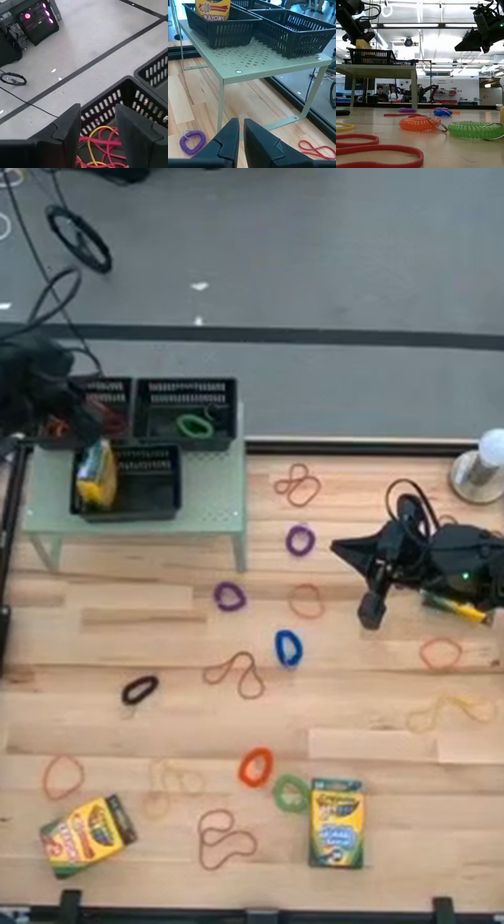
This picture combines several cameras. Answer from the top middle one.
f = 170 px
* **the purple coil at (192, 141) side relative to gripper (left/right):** left
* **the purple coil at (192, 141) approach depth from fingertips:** 182 millimetres
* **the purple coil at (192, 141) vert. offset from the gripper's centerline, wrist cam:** down by 144 millimetres
